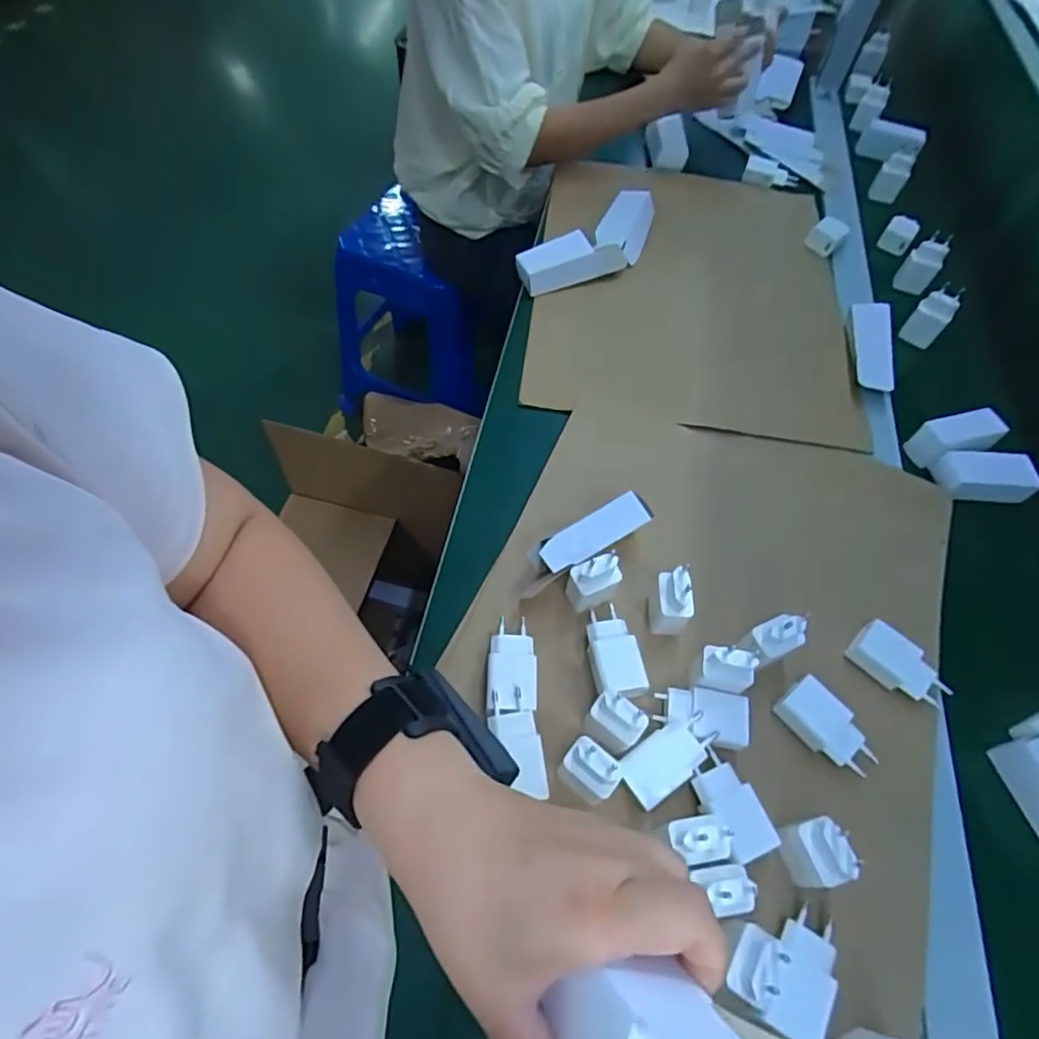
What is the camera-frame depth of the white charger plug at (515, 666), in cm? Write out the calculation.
Opposite edges: (501, 617), (501, 712)
Real span parallel to the image plane ≈ 7.7 cm
Span in pixels = 712 - 617 = 95 px
Focal length ≈ 600 px
Distance = focal length × real span / span in pixels = 600 × 7.7 / 95 = 48.6 cm
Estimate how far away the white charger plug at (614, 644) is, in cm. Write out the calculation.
Opposite edges: (610, 603), (634, 695)
Real span parallel to the image plane ≈ 8.0 cm
Span in pixels = √((634 - 610)² + (695 - 603)²) = 95 px
Distance = focal length × real span / span in pixels = 600 × 8.0 / 95 = 50.5 cm
